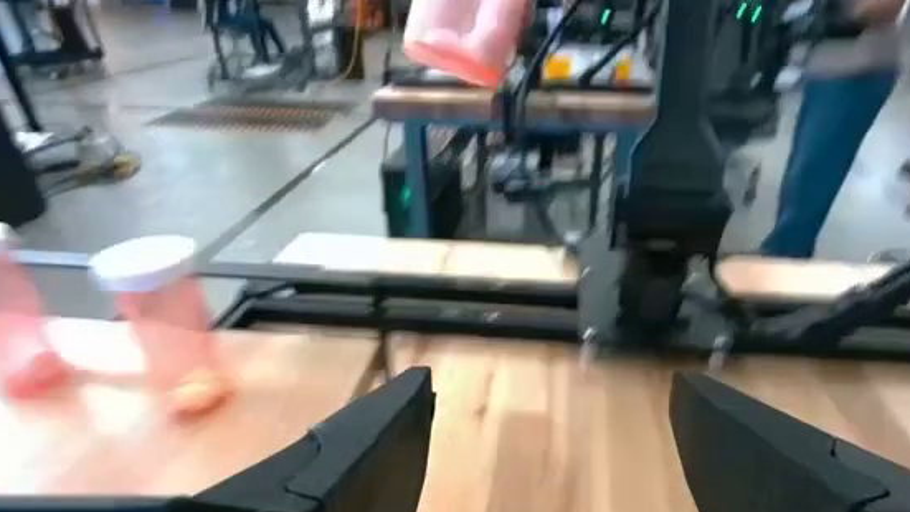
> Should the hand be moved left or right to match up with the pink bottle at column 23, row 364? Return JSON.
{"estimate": "left"}
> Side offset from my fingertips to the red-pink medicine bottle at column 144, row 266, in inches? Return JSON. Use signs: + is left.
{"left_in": 5.1}
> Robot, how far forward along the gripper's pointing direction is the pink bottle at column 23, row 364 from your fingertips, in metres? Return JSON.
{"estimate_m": 0.080}
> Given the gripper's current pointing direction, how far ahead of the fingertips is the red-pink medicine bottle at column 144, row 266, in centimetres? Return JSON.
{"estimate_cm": 6.7}
